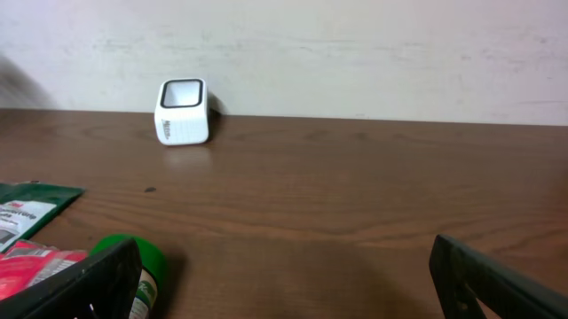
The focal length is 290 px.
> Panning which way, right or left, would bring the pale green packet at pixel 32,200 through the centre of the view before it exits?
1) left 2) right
1
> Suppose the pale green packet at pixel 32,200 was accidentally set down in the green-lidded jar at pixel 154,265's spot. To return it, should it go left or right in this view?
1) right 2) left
2
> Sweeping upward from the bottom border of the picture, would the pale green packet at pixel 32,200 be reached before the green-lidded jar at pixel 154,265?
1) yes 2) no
2
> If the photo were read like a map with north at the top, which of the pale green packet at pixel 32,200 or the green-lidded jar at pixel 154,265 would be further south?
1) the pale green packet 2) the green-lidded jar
2
